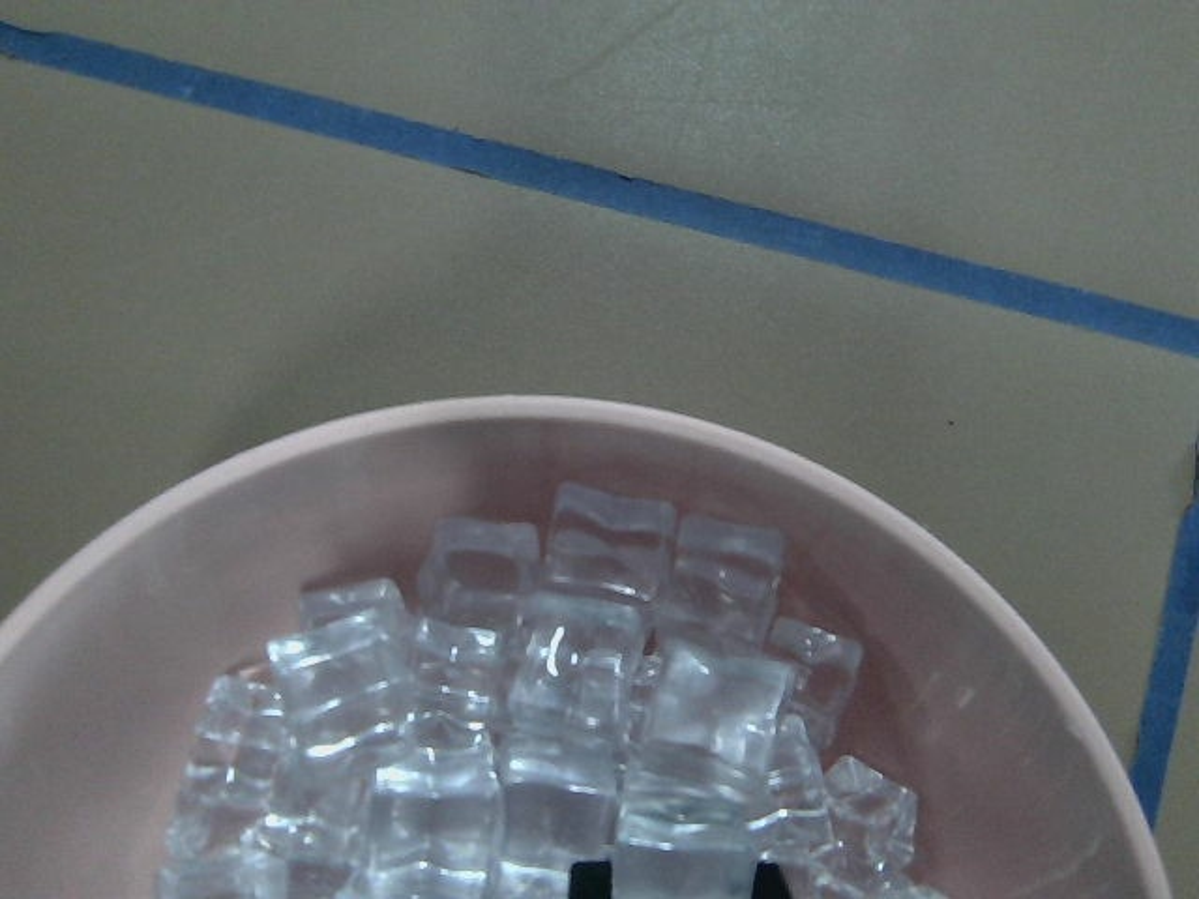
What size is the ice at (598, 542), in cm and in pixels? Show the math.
True span ≈ 2.4 cm
Opposite edges: (550, 533), (669, 557)
Span in pixels = √((669 − 550)² + (557 − 533)²) = 121 px
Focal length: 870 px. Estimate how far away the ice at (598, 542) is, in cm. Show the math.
Depth = focal length × true span / span in pixels = 870 × 2.4 / 121 = 17.3 cm
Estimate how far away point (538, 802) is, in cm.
16.3
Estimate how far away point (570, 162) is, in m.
0.23
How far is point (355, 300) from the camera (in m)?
0.23
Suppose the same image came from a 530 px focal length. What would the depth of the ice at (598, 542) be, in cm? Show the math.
Depth = focal length × true span / span in pixels = 530 × 2.4 / 121 = 10.5 cm
